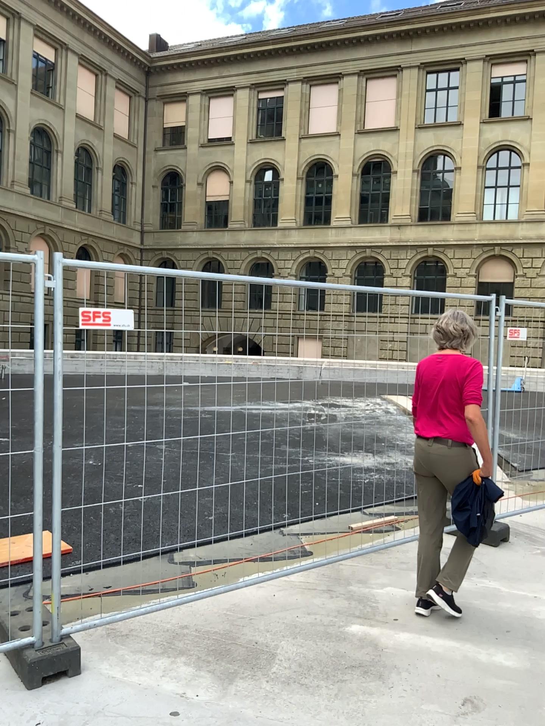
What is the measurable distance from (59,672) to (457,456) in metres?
2.29

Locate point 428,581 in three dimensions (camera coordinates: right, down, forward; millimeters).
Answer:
(896, 1276, 3506)

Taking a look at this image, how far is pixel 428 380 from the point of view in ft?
11.3

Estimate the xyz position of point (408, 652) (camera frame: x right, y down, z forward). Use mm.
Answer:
(689, 1487, 3092)

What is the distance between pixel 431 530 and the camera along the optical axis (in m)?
3.47

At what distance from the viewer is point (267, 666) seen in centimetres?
295

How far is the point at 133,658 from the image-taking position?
299 cm

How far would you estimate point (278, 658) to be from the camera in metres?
3.03

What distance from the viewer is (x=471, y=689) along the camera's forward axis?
2783mm

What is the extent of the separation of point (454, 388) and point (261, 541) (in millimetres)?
2042

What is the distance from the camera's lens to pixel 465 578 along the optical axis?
4062 mm

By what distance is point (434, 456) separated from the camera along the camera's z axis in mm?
3383

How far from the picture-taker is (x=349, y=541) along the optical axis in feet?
15.4

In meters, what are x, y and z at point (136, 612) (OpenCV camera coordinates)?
(-0.78, 1.44, 3.46)

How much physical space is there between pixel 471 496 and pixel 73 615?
7.70 feet

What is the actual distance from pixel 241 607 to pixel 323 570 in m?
0.78
